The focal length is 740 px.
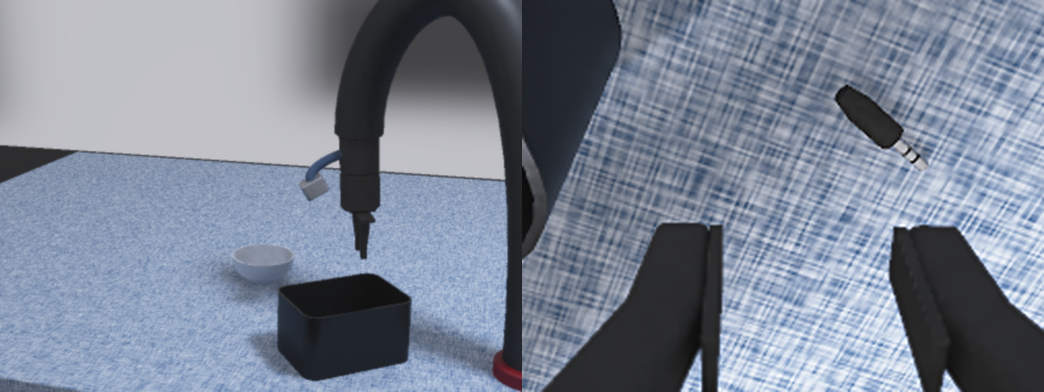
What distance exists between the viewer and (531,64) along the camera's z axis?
0.128 m

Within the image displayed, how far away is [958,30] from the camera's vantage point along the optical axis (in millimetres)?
200

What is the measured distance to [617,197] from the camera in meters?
0.223

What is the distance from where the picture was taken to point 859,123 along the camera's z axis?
0.671ft

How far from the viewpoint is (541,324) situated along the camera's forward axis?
0.812 feet

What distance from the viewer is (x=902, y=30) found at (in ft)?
0.655

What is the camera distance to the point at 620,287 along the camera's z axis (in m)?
0.241

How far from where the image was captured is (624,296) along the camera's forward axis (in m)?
0.242
